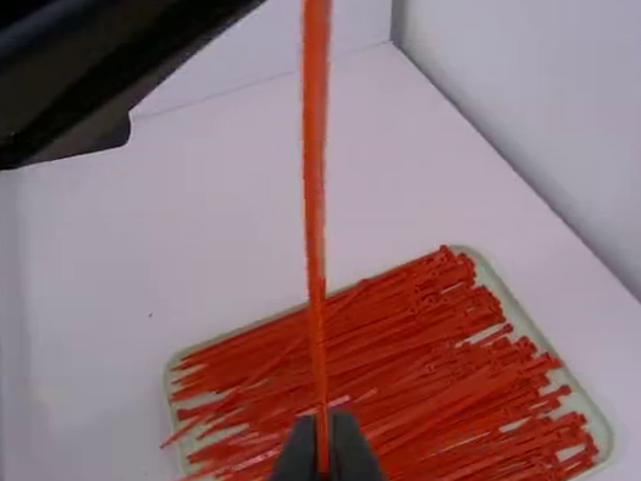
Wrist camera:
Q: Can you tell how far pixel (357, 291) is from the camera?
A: The camera is 0.527 m from pixel (357, 291).
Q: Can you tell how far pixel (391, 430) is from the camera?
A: The camera is 0.436 m from pixel (391, 430).
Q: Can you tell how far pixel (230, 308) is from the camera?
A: The camera is 0.533 m from pixel (230, 308).
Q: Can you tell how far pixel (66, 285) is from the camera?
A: The camera is 0.563 m from pixel (66, 285).
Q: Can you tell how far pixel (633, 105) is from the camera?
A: The camera is 0.479 m from pixel (633, 105).
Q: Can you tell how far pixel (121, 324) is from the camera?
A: The camera is 0.527 m from pixel (121, 324).
